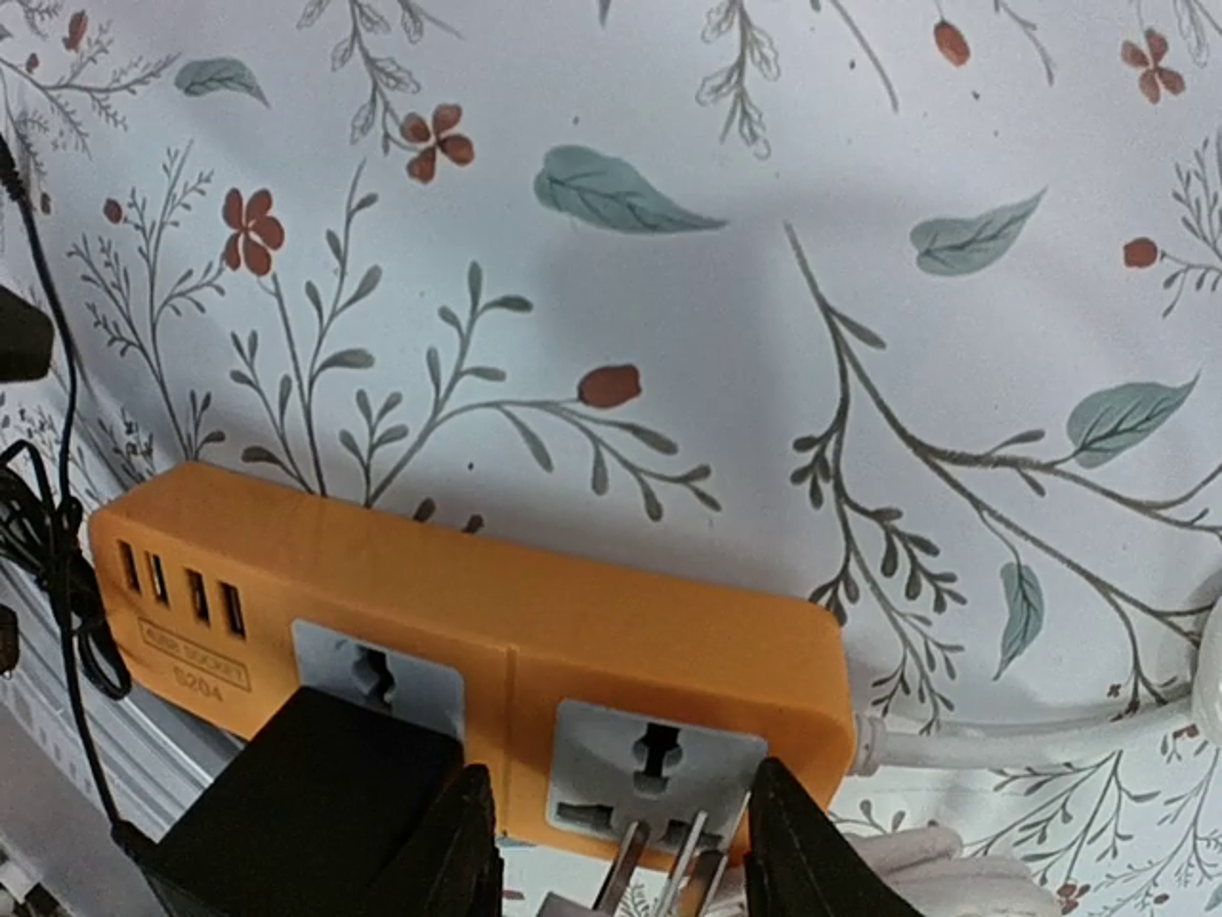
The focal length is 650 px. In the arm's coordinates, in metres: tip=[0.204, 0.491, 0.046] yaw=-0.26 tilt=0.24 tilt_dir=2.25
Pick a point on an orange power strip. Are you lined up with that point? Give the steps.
Orange power strip: pixel (214, 558)
Going straight down, the gripper lands at: (628, 766)
Offset right in the image ≈ -0.076 m
Offset up in the image ≈ 0.032 m
Image right, in the arm's axes = (cos(yaw), sin(yaw)) = (cos(-0.26), sin(-0.26)) = (0.966, -0.257)
Image up, in the arm's axes = (-sin(yaw), cos(yaw)) = (0.257, 0.966)
Move = offset right × image right + offset up × image up = -0.076 × (0.966, -0.257) + 0.032 × (0.257, 0.966) = (-0.065, 0.050) m
Goal = tip + move = (0.204, 0.491) + (-0.065, 0.050) = (0.139, 0.541) m
Distance to move = √((-0.065)² + 0.050²) = 0.082 m
Lined up (within 0.02 m)? 0.082 ≥ 0.02, so no
